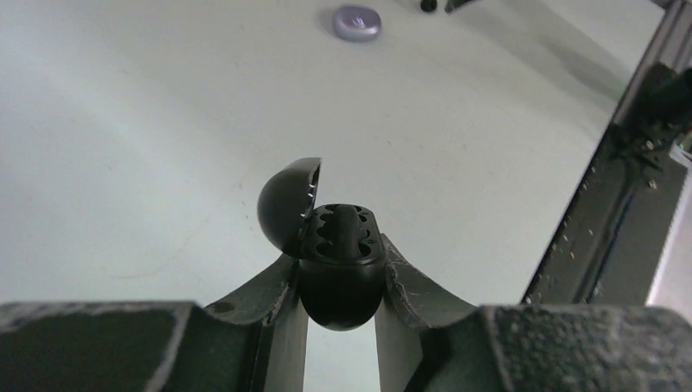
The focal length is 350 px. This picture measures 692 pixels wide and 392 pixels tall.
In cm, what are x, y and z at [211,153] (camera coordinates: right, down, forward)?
(-14.4, -4.5, 36.9)

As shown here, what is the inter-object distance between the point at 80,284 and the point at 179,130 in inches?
6.76

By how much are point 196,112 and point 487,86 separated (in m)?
0.375

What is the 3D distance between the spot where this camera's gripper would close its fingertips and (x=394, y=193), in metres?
0.250

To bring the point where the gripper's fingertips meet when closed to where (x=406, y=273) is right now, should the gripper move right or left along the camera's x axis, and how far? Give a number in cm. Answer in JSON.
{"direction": "right", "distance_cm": 1.8}

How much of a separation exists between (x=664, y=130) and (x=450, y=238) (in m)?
0.379

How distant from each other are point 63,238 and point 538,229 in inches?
19.32

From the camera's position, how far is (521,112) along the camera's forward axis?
0.473m

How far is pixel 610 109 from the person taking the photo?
510 mm

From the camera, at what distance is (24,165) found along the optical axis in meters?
0.330

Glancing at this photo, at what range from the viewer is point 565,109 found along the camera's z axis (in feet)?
1.614

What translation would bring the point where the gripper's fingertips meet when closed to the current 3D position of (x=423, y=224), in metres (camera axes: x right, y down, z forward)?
(0.084, 0.011, 0.237)

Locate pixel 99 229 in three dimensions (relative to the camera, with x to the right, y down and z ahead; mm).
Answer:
(-231, 31, 322)

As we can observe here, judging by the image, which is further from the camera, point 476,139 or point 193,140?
point 476,139

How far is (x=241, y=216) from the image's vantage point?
1.153 feet

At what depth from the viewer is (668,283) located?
0.414 metres

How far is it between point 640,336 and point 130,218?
0.380m

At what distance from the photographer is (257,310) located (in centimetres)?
7.2

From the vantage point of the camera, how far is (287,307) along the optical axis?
0.262 feet

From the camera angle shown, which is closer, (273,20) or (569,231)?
(569,231)

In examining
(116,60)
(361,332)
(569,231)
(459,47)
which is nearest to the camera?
(361,332)

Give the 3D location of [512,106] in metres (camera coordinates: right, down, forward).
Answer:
(0.221, -0.122, 0.473)

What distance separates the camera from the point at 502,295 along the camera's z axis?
1.225 feet

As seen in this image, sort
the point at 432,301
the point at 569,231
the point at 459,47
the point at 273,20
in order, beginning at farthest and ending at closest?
the point at 459,47 → the point at 273,20 → the point at 569,231 → the point at 432,301

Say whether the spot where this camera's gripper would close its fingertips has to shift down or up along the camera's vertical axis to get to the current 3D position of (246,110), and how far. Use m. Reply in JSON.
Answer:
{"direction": "up", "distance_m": 0.116}

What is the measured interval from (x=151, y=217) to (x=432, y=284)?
32.3cm
